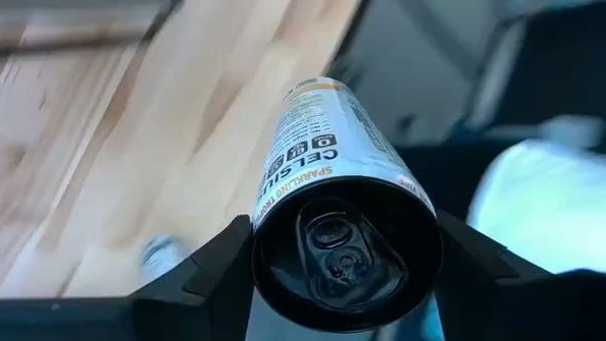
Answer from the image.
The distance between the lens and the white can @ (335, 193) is 95 mm.
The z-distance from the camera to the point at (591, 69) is 1644 mm.
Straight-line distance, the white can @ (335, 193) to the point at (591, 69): 2164 mm.
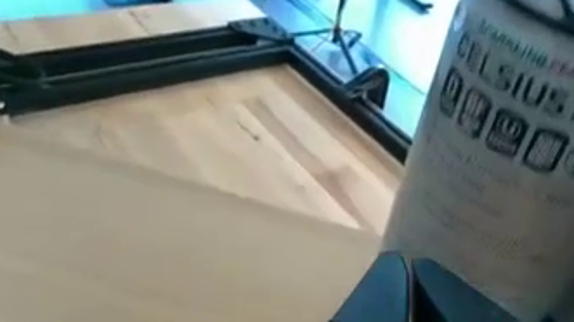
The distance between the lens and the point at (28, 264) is 240 mm.
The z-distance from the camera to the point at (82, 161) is 291 mm.
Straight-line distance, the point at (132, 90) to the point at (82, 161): 327 mm.
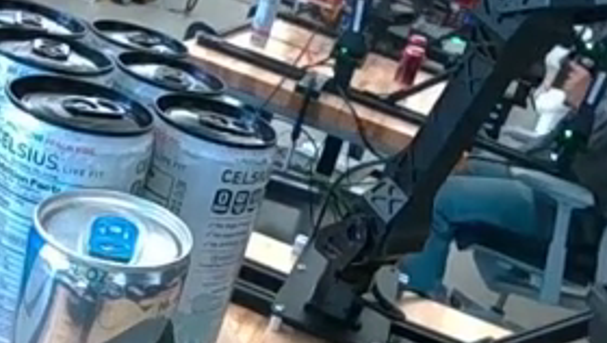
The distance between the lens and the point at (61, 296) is 222 mm.
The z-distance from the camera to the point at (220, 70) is 1803 mm.
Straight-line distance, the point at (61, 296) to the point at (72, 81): 103 mm.
